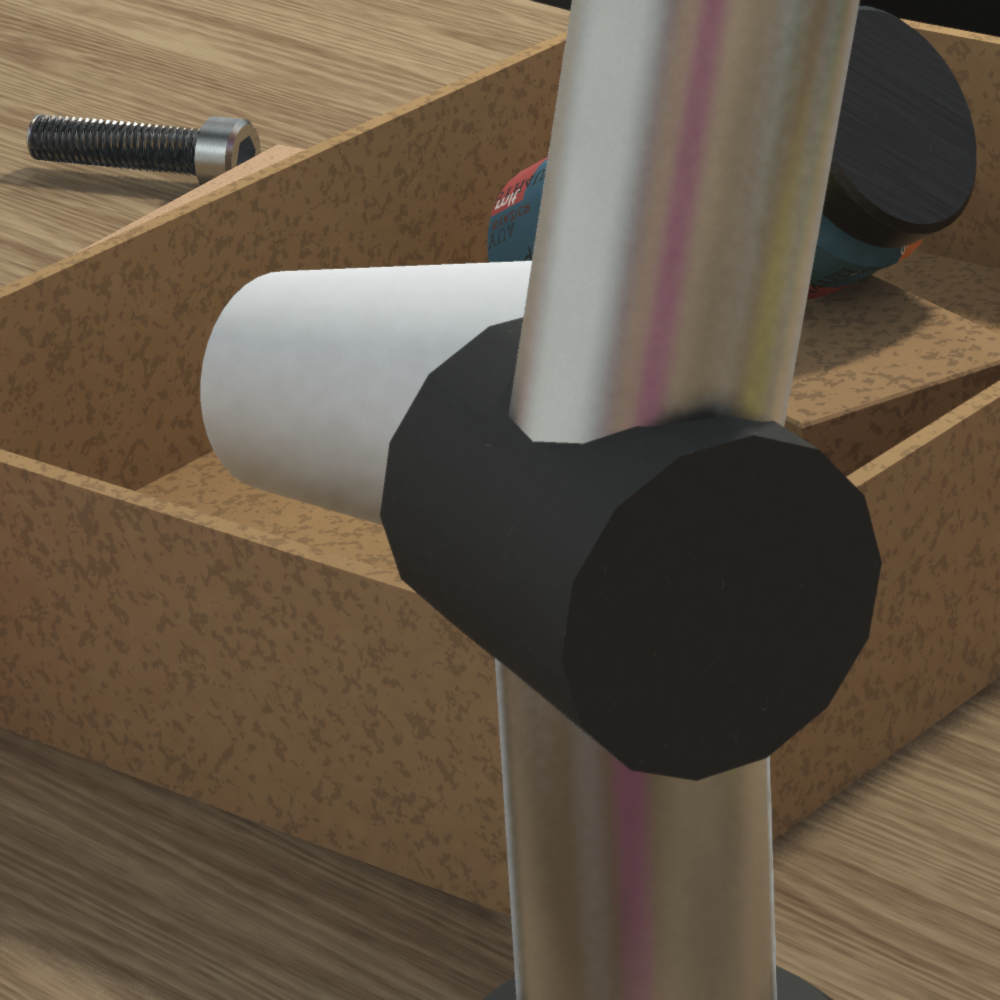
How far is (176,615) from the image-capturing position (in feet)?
3.033

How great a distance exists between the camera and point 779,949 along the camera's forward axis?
2.859ft

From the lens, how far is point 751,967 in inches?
29.52

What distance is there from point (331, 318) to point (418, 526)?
8.36 inches

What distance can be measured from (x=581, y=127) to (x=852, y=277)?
37.9 cm

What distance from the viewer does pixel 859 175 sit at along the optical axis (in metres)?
1.028

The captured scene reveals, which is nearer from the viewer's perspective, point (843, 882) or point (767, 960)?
point (767, 960)

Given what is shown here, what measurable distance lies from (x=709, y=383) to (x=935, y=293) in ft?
1.683

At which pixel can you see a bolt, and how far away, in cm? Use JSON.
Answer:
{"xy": [145, 144], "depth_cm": 132.0}

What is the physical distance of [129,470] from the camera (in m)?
1.095

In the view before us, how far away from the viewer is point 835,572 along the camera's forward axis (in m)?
0.708

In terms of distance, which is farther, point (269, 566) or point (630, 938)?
point (269, 566)

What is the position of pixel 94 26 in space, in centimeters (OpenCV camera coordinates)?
(-15.2, -17.7, 148.9)

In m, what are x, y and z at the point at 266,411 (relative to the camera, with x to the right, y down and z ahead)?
(-0.055, -0.021, 0.944)

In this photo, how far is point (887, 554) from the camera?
92.3 cm

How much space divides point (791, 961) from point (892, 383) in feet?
0.665

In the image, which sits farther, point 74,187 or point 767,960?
point 74,187

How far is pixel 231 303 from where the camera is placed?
0.964m
